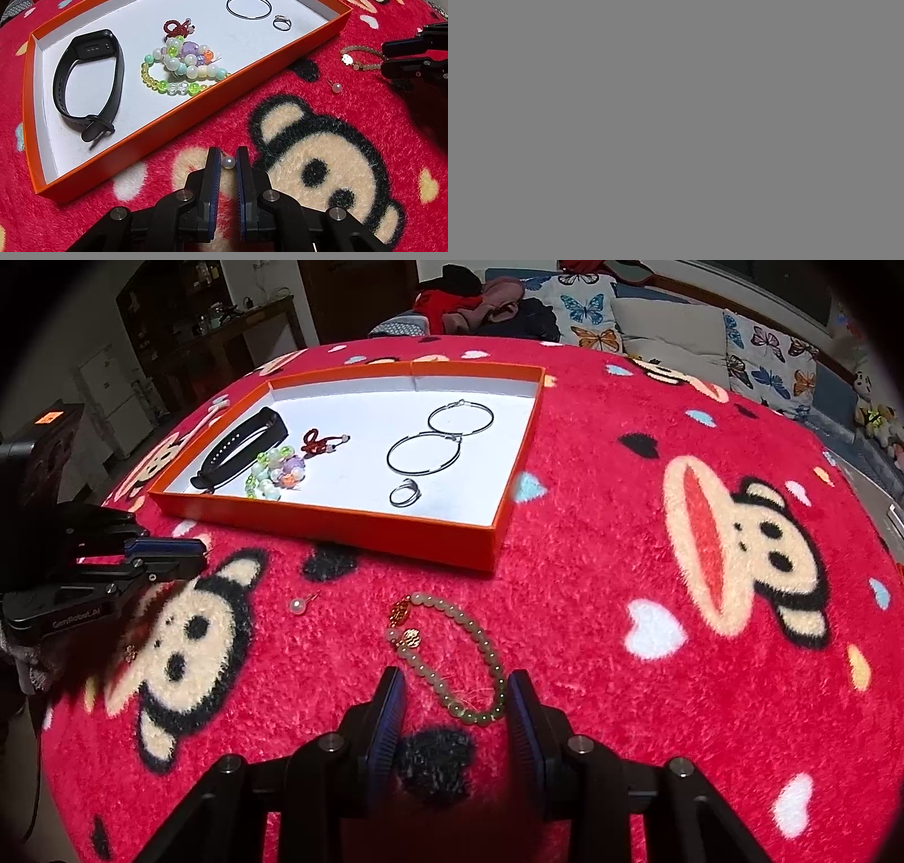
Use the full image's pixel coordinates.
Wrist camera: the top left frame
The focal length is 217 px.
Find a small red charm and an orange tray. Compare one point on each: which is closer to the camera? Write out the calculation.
Small red charm: at (177, 26), depth ≈ 20.9 cm
Orange tray: at (194, 105), depth ≈ 13.2 cm
Depths: 13.2 < 20.9
Answer: orange tray
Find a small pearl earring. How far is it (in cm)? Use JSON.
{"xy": [228, 162], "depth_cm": 13.7}
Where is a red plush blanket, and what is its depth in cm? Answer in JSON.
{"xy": [352, 118], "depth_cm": 16.2}
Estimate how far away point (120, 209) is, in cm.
6.6
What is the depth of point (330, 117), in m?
0.163
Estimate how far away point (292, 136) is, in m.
0.153
